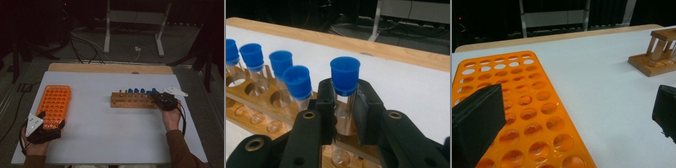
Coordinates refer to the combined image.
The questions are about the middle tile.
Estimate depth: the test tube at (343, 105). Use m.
Around 0.083 m.

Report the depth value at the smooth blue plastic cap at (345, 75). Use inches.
I'd estimate 2.8 in.

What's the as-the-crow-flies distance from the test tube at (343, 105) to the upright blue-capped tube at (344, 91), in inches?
approx 0.4 in

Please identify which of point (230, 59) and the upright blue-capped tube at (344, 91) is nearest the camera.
the upright blue-capped tube at (344, 91)

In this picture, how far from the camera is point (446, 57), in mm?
358 mm from the camera.

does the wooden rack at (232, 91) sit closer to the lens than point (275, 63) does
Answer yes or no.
no

